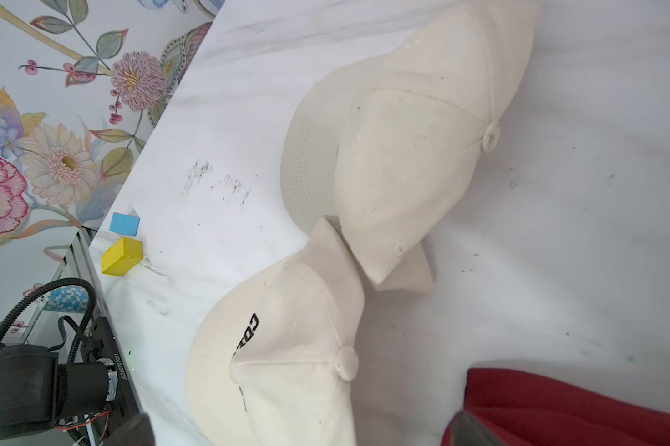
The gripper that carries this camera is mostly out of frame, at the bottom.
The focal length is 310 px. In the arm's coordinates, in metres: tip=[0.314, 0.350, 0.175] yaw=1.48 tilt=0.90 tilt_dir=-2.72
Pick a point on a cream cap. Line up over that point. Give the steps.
Cream cap: at (291, 376)
Spot straight below the gripper: (414, 391)
Gap right in the picture ≈ -0.036 m
Gap up in the picture ≈ 0.013 m
Picture right, in the arm's axes = (cos(yaw), sin(yaw)) = (cos(1.48), sin(1.48)) = (0.091, 0.996)
Picture up, in the arm's axes = (-sin(yaw), cos(yaw)) = (-0.996, 0.091)
Move = gap right × picture right + gap up × picture up = -0.036 × (0.091, 0.996) + 0.013 × (-0.996, 0.091) = (-0.016, -0.035) m
Target = tip + move = (0.314, 0.350) + (-0.016, -0.035) = (0.298, 0.315) m
Length of the move = √((-0.016)² + (-0.035)²) = 0.038 m
Lined up to begin with (within 0.02 m)? 0.038 ≥ 0.02, so no
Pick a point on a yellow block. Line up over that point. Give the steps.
Yellow block: at (121, 254)
Spot straight below the gripper: (414, 391)
Gap right in the picture ≈ -0.385 m
Gap up in the picture ≈ 0.149 m
Picture right, in the arm's axes = (cos(yaw), sin(yaw)) = (cos(1.48), sin(1.48)) = (0.091, 0.996)
Picture up, in the arm's axes = (-sin(yaw), cos(yaw)) = (-0.996, 0.091)
Move = gap right × picture right + gap up × picture up = -0.385 × (0.091, 0.996) + 0.149 × (-0.996, 0.091) = (-0.183, -0.370) m
Target = tip + move = (0.314, 0.350) + (-0.183, -0.370) = (0.131, -0.020) m
Length of the move = √((-0.183)² + (-0.370)²) = 0.413 m
Lined up to begin with (within 0.02 m)? 0.413 ≥ 0.02, so no
